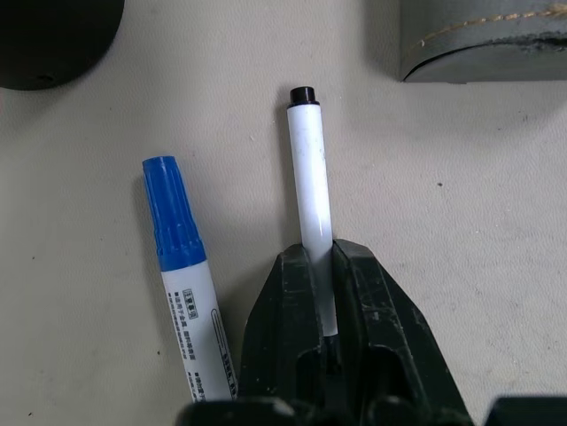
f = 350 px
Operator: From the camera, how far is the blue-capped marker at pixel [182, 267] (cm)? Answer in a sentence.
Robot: In camera coordinates, the blue-capped marker at pixel [182, 267] has a depth of 9.7 cm.
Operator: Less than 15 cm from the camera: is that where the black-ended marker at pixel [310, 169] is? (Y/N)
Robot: Y
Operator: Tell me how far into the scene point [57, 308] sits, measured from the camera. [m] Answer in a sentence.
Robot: The estimated depth of point [57, 308] from the camera is 0.114 m.
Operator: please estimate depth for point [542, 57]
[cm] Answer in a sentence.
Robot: Looking through the camera, point [542, 57] is about 8.3 cm away.
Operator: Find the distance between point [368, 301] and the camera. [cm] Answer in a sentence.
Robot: From the viewpoint of this photo, point [368, 301] is 7.0 cm away.
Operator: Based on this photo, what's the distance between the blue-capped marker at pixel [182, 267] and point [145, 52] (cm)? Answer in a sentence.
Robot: Between the blue-capped marker at pixel [182, 267] and point [145, 52], the distance is 6.7 cm.
